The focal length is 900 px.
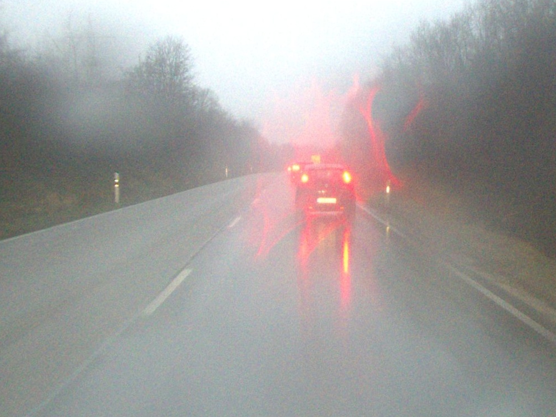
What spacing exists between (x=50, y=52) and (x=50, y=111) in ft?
15.6

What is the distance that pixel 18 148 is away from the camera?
3483 cm

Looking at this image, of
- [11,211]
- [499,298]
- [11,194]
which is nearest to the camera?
[499,298]

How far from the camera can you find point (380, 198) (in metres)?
30.8

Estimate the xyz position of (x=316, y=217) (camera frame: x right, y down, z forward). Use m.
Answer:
(1.02, 0.22, 23.87)

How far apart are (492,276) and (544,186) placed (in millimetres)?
11733

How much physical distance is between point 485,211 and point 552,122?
35.3 feet

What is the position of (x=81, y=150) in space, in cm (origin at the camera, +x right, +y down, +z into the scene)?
(-931, -265, 4302)

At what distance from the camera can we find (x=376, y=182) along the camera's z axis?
1216 inches

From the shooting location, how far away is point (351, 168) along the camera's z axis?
78.4 ft

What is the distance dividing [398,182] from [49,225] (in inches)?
532

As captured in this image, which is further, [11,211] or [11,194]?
[11,194]

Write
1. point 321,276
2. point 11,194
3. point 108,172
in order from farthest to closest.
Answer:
1. point 108,172
2. point 11,194
3. point 321,276

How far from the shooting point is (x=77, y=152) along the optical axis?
42907 mm

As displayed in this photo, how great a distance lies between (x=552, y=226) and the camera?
74.3 feet

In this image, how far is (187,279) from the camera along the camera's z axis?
1188cm

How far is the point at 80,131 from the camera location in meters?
42.0

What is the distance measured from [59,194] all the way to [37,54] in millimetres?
10623

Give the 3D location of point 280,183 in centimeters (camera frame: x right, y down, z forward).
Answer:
(14, -152, 5706)

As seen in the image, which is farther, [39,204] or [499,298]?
[39,204]

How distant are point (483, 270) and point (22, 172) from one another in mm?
23432

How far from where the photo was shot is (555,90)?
29.4 meters

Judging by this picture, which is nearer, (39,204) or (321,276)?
(321,276)
